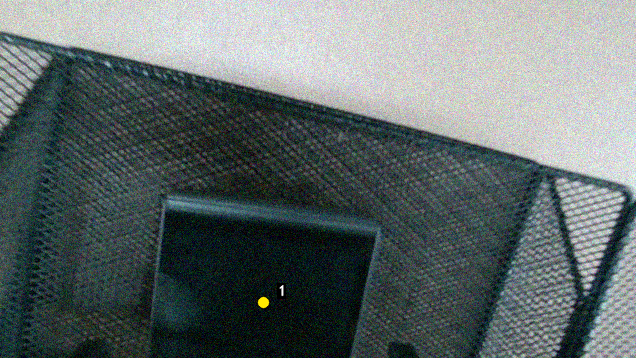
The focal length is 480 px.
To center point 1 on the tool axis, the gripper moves 0.1 inches to the right and 0.6 inches up.
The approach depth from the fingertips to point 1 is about 0.5 inches.
